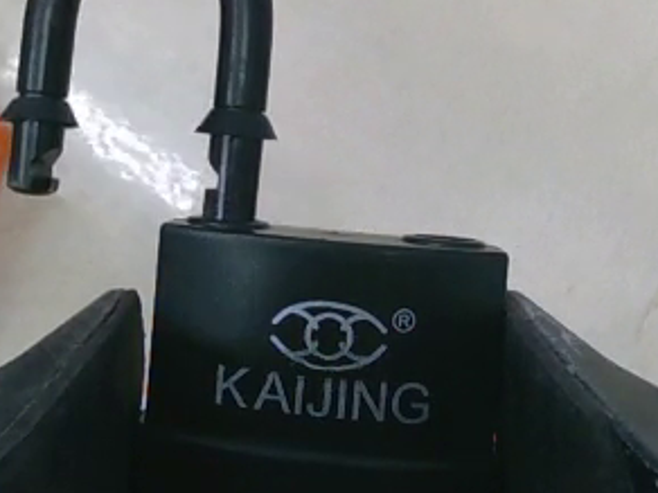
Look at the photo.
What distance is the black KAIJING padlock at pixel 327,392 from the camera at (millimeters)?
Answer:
around 127 mm
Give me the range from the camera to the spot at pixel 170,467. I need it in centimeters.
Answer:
around 12.9 cm
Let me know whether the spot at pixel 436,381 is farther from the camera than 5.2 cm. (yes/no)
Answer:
yes
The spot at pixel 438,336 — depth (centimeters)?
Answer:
around 12.7 cm
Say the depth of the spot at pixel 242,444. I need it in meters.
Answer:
around 0.128 m
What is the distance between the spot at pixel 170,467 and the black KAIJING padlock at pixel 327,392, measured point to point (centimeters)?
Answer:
around 2.5 cm
